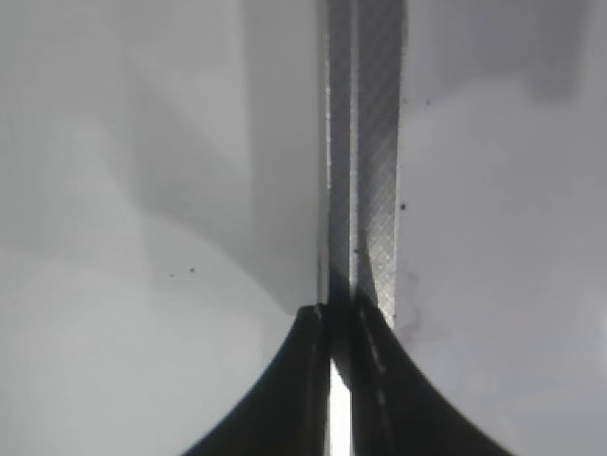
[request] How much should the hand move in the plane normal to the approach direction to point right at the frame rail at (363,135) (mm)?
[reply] Move the gripper 5 millimeters to the right and 51 millimeters up.
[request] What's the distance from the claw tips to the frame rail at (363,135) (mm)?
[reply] Around 53 millimeters to the frame rail at (363,135).
